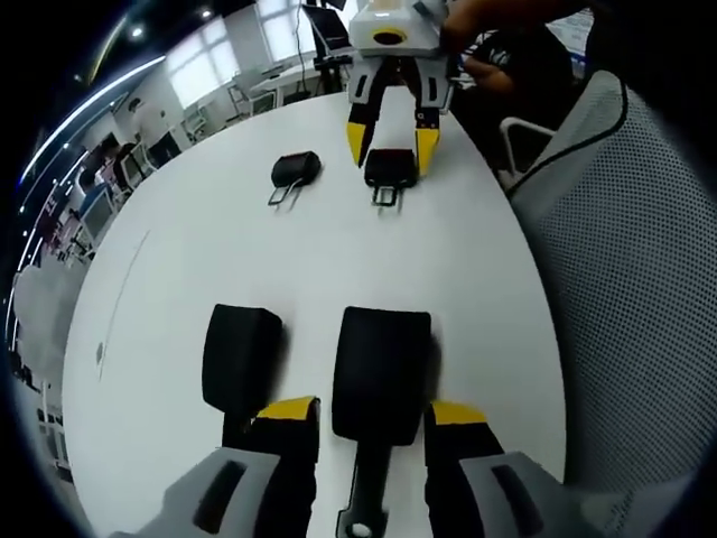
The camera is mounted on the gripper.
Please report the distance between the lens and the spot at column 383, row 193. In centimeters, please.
About 21.4 centimeters.
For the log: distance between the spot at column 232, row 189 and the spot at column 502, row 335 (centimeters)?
Somewhere around 34.2 centimeters.
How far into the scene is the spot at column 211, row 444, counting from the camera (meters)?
0.121 meters.
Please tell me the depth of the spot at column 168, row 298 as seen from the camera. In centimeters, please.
Estimated at 19.1 centimeters.
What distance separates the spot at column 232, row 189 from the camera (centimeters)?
I'd say 26.4 centimeters.
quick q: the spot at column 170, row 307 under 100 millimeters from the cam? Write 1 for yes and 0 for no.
0
